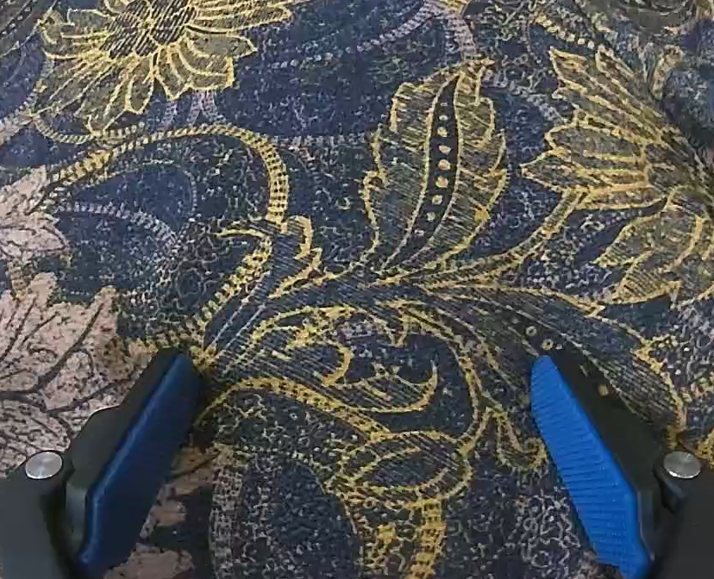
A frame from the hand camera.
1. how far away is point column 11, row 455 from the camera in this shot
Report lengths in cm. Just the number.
9.9
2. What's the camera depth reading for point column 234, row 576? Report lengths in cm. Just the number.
8.8
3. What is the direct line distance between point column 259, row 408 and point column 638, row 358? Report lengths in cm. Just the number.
8.1
